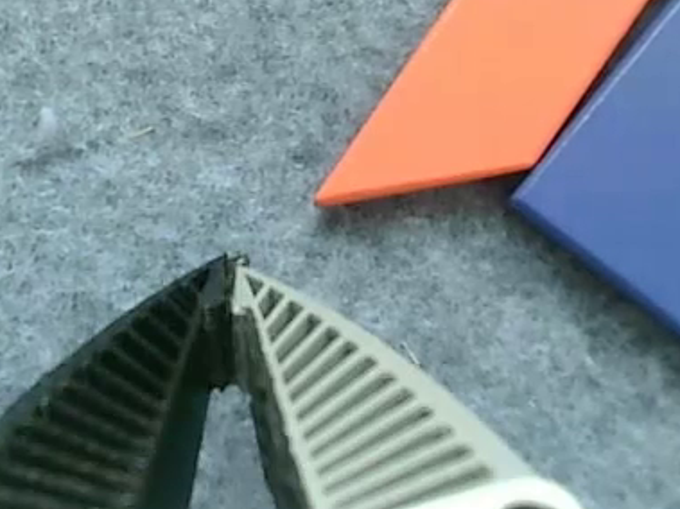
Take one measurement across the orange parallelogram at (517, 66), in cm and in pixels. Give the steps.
Physical size ≈ 2.5 cm
Endpoints: (442, 13), (575, 107)
Size in pixels = sqrt((575 - 442)^2 + (107 - 13)^2) = 163 px
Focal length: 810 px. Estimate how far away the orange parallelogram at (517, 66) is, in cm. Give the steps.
Depth = focal length * physical size / size in pixels = 810 * 2.5 / 163 = 12.4 cm
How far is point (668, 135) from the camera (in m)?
0.12
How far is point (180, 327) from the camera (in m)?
0.12
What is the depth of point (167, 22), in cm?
14.2
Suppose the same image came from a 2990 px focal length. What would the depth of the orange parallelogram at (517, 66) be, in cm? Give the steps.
Depth = focal length * physical size / size in pixels = 2990 * 2.5 / 163 = 45.9 cm
